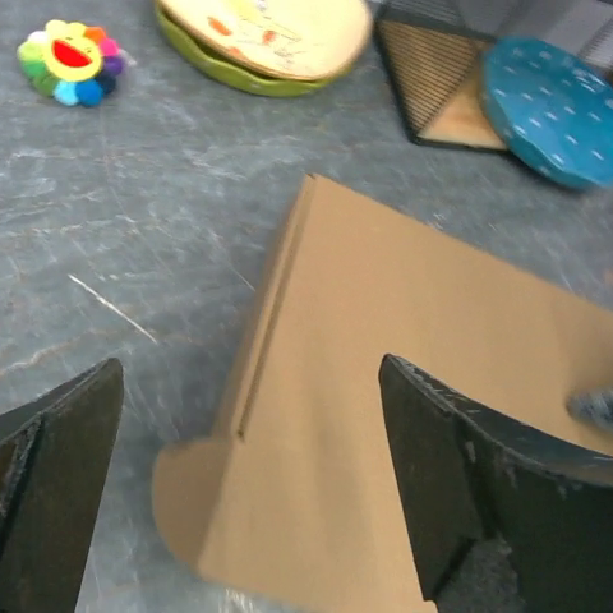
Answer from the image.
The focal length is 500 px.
- which way to nudge the arm for the paper box at x=281, y=507, left or right
- Right
